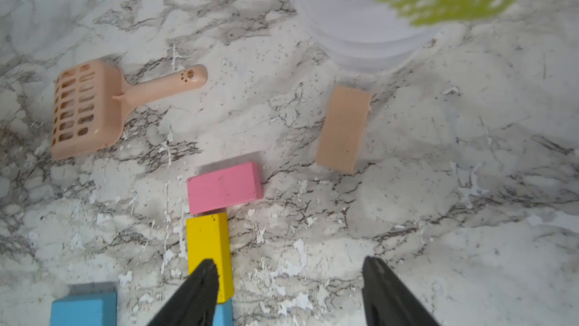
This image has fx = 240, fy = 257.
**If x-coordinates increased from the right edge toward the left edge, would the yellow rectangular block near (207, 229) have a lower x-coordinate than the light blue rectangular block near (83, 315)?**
yes

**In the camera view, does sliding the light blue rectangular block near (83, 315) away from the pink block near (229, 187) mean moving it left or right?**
left

